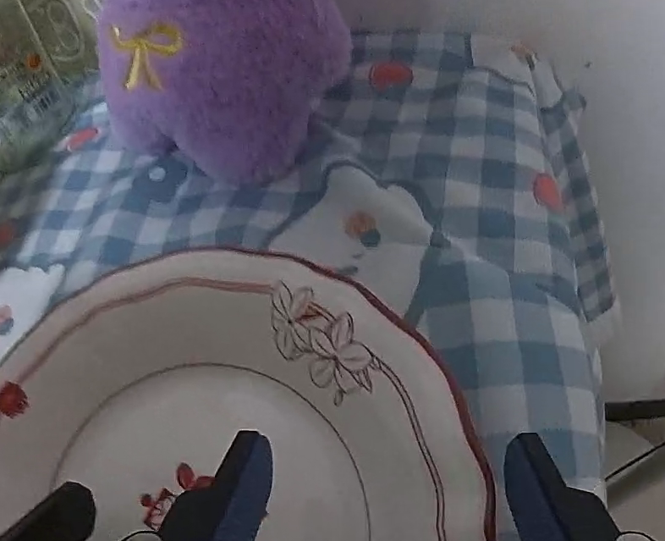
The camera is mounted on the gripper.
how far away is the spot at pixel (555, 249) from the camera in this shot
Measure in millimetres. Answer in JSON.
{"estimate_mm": 186}
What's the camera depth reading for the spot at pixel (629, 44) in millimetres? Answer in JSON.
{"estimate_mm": 272}
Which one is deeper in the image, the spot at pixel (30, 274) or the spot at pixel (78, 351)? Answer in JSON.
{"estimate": "spot at pixel (30, 274)"}
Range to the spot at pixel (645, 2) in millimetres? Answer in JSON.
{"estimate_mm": 245}
